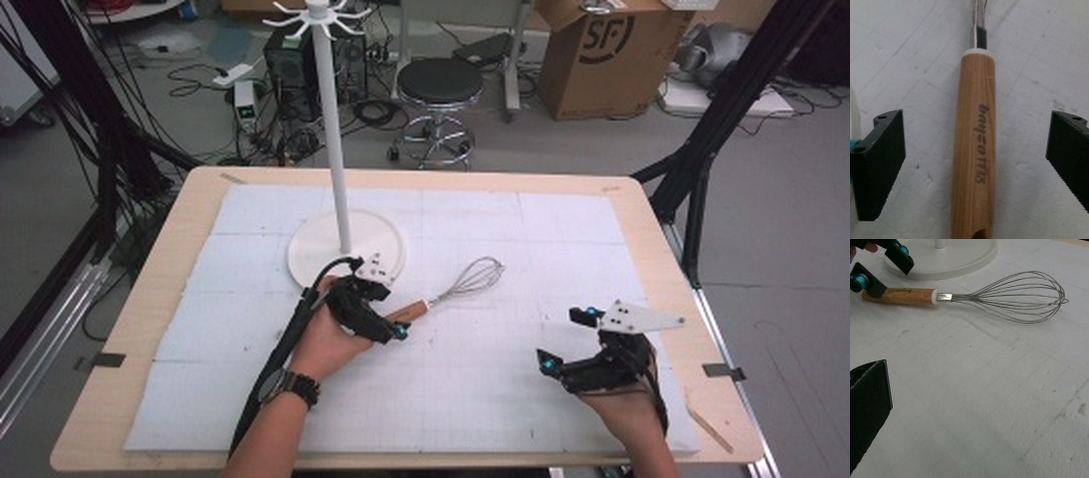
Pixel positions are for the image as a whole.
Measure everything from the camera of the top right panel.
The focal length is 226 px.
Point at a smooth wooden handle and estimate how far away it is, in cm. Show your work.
Location: (974, 140)
Endpoints: (955, 145), (995, 146)
Apparent size = sqrt((995 - 955)^2 + (146 - 145)^2) = 40 px
Actual size ≈ 2.1 cm
Distance from the camera = focal length * actual size / apparent size = 226 * 2.1 / 40 = 11.9 cm
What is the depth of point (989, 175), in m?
0.112
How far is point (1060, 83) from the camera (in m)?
0.163
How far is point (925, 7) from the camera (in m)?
0.186
